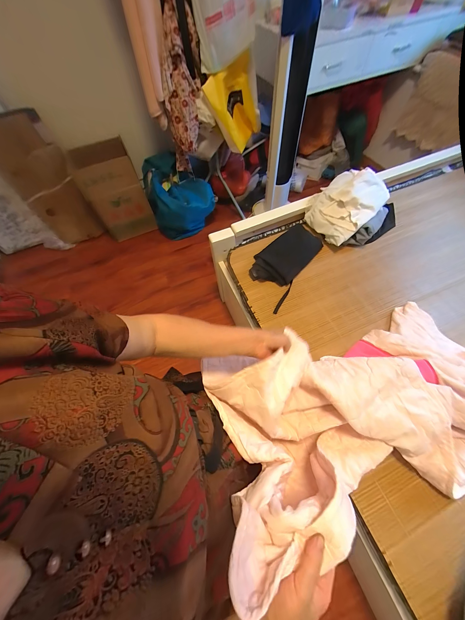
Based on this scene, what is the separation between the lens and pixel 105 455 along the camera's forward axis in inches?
7.73

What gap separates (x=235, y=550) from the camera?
25.4 centimetres

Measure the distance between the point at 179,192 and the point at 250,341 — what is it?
4.240ft

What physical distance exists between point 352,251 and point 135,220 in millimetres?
1395

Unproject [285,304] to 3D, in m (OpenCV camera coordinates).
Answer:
(0.190, -0.018, 0.769)

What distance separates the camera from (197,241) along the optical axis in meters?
1.500

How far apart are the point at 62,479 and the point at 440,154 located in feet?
5.454

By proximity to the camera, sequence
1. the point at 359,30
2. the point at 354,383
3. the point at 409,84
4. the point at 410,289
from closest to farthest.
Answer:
the point at 354,383, the point at 410,289, the point at 359,30, the point at 409,84

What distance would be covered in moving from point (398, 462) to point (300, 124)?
153.4cm

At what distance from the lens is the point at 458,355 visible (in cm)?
60.8

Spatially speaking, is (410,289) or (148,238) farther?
(148,238)

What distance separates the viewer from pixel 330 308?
76.1 centimetres

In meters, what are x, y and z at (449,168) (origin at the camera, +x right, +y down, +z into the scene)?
(1.082, -0.705, 1.076)

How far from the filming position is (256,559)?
11.26 inches

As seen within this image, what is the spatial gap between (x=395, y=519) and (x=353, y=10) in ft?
6.370

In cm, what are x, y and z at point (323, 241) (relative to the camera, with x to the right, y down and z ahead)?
(36.7, -27.6, 86.9)

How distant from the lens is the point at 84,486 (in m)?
0.172

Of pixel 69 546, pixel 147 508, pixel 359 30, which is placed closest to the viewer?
pixel 69 546

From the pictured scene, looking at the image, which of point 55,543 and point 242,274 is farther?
point 242,274

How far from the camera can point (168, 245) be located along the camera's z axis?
153.2 centimetres

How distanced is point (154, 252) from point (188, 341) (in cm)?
128.5

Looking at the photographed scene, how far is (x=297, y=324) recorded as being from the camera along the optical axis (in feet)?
2.410

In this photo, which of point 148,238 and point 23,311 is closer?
point 23,311
